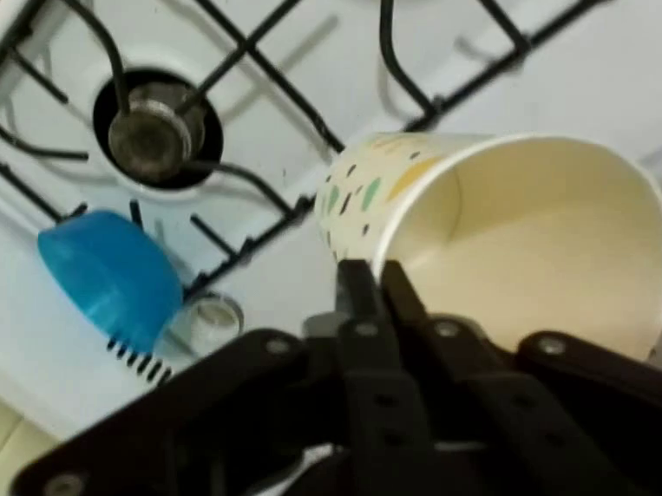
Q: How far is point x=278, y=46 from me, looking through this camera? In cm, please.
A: around 41.4 cm
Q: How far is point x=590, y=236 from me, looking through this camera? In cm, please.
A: around 21.4 cm
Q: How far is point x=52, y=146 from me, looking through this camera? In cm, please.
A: around 48.1 cm
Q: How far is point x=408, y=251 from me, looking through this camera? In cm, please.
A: around 26.8 cm
